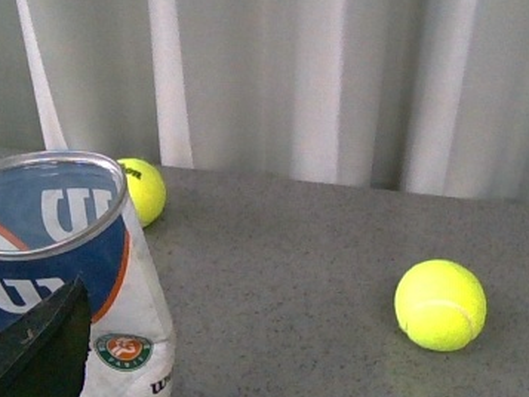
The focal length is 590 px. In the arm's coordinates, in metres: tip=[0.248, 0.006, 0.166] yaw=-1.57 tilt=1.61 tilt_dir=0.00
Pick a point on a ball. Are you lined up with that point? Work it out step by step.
Ball: pixel (440, 304)
Where the gripper would land, going straight down: below the picture
Error right in the picture ≈ 0.105 m
Error up in the picture ≈ 0.251 m
Picture right, in the arm's axes = (cos(yaw), sin(yaw)) = (cos(-1.57), sin(-1.57)) = (0.001, -1.000)
Picture up, in the arm's axes = (-sin(yaw), cos(yaw)) = (1.000, 0.001)
Move = error right × picture right + error up × picture up = 0.105 × (0.001, -1.000) + 0.251 × (1.000, 0.001) = (0.251, -0.105) m
New position = tip + move = (0.248, 0.006) + (0.251, -0.105) = (0.499, -0.099) m
Length of the move = √(0.251² + (-0.105)²) = 0.272 m
Lined up (within 0.02 m)? 0.272 ≥ 0.02, so no
